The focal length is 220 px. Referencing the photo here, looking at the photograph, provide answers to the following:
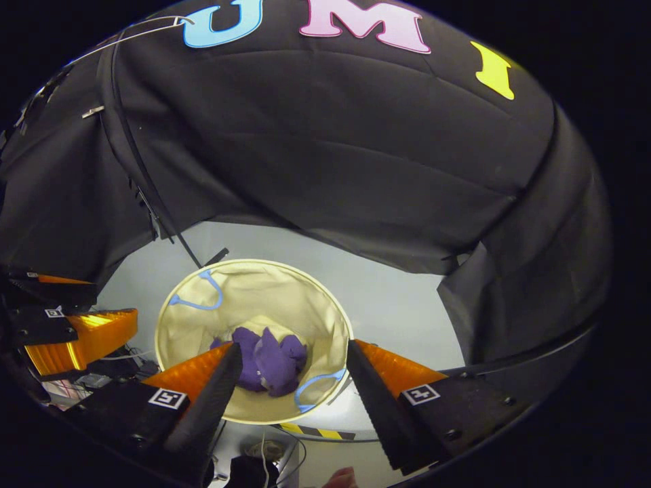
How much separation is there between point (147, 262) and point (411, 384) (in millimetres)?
1376

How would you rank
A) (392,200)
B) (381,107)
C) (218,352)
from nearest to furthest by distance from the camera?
(218,352) → (381,107) → (392,200)

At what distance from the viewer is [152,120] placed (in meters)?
0.507

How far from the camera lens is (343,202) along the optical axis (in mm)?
789

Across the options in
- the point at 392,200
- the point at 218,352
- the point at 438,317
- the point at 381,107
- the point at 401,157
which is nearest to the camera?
the point at 218,352

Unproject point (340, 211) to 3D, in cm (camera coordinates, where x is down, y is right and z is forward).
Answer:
(-14.4, 6.1, 83.0)

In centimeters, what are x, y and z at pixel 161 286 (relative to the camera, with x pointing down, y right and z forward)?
(25.3, -84.9, 88.0)

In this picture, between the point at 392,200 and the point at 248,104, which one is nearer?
the point at 248,104

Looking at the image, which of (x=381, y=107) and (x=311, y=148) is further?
(x=311, y=148)

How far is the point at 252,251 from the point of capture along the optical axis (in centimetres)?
105.1

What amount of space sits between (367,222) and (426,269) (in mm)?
457

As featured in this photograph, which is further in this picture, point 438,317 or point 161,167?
point 438,317

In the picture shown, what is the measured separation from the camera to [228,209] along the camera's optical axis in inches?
38.27

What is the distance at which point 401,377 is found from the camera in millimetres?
90

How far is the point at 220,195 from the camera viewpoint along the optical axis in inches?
34.38

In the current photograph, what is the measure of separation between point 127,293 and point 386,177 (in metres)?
1.428

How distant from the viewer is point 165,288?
0.876 metres

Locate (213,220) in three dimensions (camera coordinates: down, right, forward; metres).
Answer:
(-0.160, -0.645, 1.130)

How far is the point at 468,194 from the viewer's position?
0.651 meters

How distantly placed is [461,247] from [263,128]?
994 mm

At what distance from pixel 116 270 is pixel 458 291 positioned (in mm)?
1985

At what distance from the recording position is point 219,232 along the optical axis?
43.54 inches

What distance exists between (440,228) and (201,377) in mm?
929
